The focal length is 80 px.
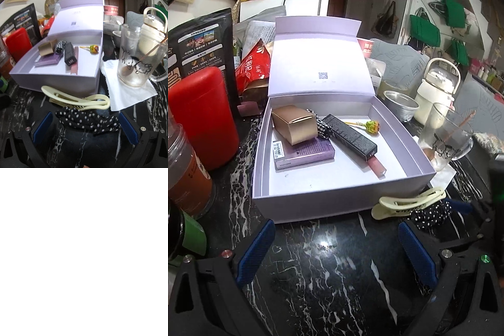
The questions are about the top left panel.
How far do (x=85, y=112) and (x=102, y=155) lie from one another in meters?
0.07

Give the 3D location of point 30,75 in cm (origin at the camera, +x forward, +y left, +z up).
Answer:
(12.0, 9.7, 1.7)

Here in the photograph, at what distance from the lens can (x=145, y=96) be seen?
0.12 meters

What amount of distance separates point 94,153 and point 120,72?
15.1cm

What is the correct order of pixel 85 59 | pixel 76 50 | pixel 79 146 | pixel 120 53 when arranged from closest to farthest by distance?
pixel 79 146 → pixel 120 53 → pixel 85 59 → pixel 76 50

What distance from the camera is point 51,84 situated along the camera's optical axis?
0.12 m

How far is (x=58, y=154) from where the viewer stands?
84mm

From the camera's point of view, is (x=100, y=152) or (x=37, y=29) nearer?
(x=100, y=152)

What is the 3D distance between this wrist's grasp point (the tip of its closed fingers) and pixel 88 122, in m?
0.03

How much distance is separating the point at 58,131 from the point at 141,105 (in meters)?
0.16

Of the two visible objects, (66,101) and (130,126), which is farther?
(66,101)

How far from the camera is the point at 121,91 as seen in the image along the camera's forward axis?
13.9cm

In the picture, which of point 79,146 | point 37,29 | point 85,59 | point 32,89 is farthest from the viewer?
point 37,29

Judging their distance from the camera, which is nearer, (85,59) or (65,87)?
(65,87)

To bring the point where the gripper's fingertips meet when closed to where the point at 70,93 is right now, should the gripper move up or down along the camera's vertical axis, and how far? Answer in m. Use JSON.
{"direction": "up", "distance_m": 0.026}

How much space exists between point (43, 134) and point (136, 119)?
143 millimetres

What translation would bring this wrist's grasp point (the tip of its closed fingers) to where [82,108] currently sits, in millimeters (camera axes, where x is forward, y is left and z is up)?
(-13, 7, 8)

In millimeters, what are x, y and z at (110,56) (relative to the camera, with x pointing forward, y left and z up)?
(219, -79, 84)

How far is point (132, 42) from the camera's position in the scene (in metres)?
0.08

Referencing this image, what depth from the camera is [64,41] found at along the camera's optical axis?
0.875 ft

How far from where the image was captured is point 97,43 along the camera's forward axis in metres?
0.26

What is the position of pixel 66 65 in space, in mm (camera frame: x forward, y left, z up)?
(203, 46, 50)

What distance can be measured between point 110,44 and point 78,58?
0.524 feet

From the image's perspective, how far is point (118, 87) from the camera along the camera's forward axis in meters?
0.15

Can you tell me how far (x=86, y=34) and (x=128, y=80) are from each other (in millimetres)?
214

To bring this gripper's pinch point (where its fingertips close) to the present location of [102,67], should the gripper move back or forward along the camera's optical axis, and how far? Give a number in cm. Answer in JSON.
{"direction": "forward", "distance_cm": 3.7}

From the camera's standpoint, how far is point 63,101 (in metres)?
0.12
